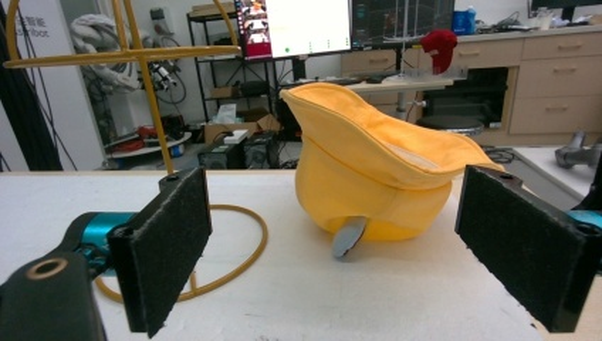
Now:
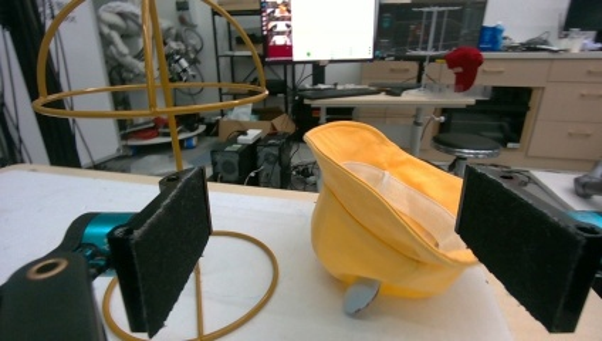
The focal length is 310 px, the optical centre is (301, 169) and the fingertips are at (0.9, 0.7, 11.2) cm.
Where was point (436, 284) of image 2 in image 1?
[418, 216]
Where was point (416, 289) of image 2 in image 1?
[399, 223]
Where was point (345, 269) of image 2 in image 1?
[330, 213]
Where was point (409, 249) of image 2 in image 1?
[387, 175]
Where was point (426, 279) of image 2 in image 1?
[407, 206]
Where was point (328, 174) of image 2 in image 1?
[304, 117]
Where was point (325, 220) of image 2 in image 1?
[307, 168]
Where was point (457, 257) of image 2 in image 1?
[439, 169]
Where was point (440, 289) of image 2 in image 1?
[424, 224]
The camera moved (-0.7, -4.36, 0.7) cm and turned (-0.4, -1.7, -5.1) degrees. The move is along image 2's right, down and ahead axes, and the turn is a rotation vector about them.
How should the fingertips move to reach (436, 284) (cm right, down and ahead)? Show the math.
Match in image 1: (418, 216)
Lens distortion: small
Corrected for the turn = (418, 216) rotated by (0.4, 1.7, 5.1) degrees = (424, 225)
Disparity in y = 225 − 284 = -59 px
Pixels from centre = 225 − 169 = 56 px
Depth = (focal length × move down − pixels from centre × move ahead) ÷ disparity = (310 × (-4.36) − 56 × 0.7) ÷ (-59) = (-1351.6 − 39.2) ÷ (-59) = -1390.8 ÷ (-59) = 23.6 cm
Right of the camera = (x − centre x) × depth ÷ focal length = (436 − 301) × 23.6 ÷ 310 = 10.3 cm
Down from the camera = (y − centre y) × depth ÷ focal length = (284 − 169) × 23.6 ÷ 310 = 8.8 cm
From the fingertips = (right, down, depth) − fingertips = (10.3, 8.8, 23.6) − (0.9, 0.7, 11.2) = (9.4, 8.1, 12.4) cm
Would closing now pinch that exact spot? no
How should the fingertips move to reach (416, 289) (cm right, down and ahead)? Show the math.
Match in image 1: (399, 223)
Lens distortion: small
Corrected for the turn = (399, 223) rotated by (0.4, 1.7, 5.1) degrees = (404, 230)
Disparity in y = 230 − 289 = -59 px
Pixels from centre = 230 − 169 = 61 px
Depth = (focal length × move down − pixels from centre × move ahead) ÷ disparity = (310 × (-4.36) − 61 × 0.7) ÷ (-59) = (-1351.6 − 42.7) ÷ (-59) = -1394.3 ÷ (-59) = 23.6 cm
Right of the camera ≈ 8.9 cm
Down from the camera ≈ 9.2 cm
From the fingertips = (right, down, depth) − fingertips = (8.9, 9.2, 23.6) − (0.9, 0.7, 11.2) = (8.0, 8.5, 12.4) cm
Would closing now pinch that exact spot? no
